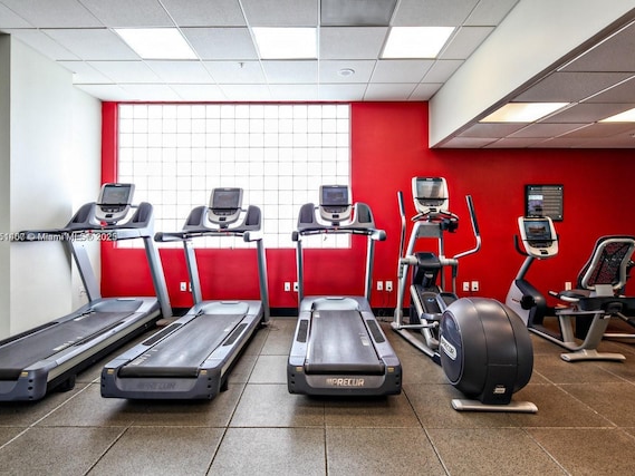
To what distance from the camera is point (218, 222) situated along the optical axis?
14.4 feet

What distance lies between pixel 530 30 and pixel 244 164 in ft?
12.8

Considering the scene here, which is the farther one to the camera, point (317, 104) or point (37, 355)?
point (317, 104)

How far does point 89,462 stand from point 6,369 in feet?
3.95

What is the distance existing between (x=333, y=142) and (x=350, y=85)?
94 cm

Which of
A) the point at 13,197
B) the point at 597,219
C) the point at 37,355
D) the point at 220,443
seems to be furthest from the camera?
the point at 597,219

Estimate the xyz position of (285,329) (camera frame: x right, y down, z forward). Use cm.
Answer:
(-42, 120, 458)

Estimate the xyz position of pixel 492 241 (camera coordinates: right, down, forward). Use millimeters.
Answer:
(2630, 49, 5114)

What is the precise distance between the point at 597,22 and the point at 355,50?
7.20 feet

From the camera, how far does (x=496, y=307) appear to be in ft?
8.25

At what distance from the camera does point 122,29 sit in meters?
3.53

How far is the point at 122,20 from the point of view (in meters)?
3.35

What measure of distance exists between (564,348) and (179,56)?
5.38 metres

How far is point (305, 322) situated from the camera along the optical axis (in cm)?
382

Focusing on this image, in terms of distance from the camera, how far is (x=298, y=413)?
251 cm

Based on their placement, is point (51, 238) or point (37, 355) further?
point (51, 238)

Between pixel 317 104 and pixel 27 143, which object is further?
pixel 317 104

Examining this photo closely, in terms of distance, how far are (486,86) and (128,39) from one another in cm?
372

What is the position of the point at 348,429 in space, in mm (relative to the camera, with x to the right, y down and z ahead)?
(209, 1261, 2285)

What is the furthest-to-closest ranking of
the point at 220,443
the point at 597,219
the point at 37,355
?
the point at 597,219 > the point at 37,355 > the point at 220,443

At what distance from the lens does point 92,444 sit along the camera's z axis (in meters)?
2.19

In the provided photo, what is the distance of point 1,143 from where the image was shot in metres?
3.74

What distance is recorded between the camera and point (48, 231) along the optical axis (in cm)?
386
